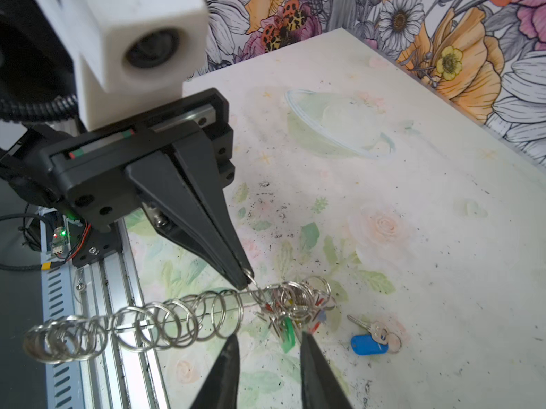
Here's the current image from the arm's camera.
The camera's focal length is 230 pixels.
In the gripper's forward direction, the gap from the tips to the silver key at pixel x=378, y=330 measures 14.8 cm.
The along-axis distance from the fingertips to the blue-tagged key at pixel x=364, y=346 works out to 13.1 cm.
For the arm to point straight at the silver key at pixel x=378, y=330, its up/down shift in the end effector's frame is 18.1 cm down.
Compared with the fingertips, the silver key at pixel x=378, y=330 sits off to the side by 14.8 cm to the right.
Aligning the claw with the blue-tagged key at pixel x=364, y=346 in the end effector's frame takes 12.4 cm to the right and 18.7 cm down.
